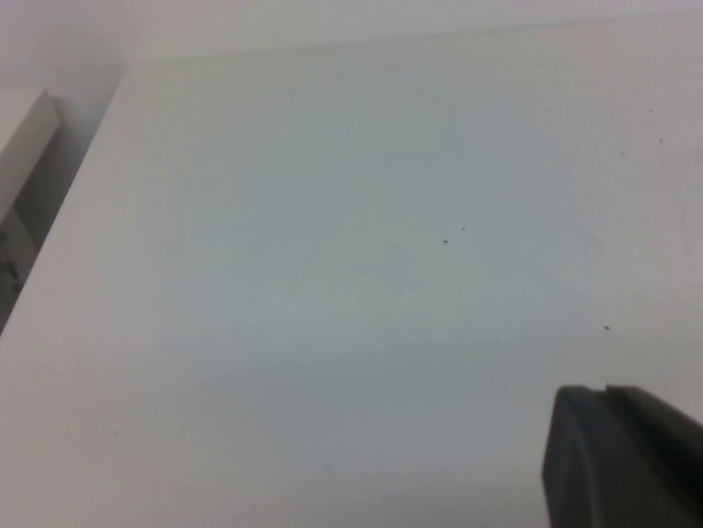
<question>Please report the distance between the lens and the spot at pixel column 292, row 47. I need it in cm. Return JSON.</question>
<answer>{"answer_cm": 56.1}</answer>
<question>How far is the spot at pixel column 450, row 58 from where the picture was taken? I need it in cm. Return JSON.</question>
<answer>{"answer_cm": 53.0}</answer>
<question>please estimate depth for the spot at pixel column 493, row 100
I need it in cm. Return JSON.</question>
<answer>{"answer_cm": 47.3}</answer>
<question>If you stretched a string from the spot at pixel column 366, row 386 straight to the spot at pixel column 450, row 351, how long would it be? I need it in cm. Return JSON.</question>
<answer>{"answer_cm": 4.3}</answer>
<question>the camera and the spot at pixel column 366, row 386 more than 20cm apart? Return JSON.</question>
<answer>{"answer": true}</answer>
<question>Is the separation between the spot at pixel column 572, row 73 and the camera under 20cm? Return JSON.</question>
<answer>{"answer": false}</answer>
